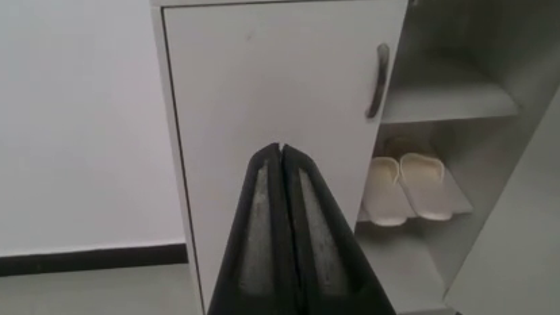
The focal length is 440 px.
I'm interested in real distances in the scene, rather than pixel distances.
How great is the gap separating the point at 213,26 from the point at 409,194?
19.80 inches

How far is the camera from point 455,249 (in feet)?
2.754

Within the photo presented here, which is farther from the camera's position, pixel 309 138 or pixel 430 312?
pixel 430 312

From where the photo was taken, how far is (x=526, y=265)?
70.5 centimetres

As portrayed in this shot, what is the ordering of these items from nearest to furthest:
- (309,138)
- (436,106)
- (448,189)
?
(309,138)
(436,106)
(448,189)

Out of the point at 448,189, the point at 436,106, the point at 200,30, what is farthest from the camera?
the point at 448,189

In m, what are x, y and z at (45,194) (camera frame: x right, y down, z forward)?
(-0.472, 0.073, 0.853)

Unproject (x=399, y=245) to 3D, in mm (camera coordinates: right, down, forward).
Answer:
(254, 189, 967)

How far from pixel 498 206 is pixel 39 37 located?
740mm

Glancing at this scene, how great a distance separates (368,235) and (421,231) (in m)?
0.116

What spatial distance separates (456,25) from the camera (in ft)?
2.548

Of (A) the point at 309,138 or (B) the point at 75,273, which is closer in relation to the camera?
(A) the point at 309,138

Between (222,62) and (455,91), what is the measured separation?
0.399m

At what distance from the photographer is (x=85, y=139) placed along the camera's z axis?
31.03 inches

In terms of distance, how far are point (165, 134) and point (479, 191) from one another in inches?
21.60

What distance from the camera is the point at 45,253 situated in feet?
3.146

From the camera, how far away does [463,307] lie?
82.9 centimetres

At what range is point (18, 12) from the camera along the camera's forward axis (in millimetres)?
632

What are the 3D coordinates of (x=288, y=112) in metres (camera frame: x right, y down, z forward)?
(0.008, -0.048, 0.490)

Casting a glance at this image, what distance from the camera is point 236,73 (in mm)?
445

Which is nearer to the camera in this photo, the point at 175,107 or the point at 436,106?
the point at 175,107

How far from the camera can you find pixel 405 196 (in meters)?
0.778
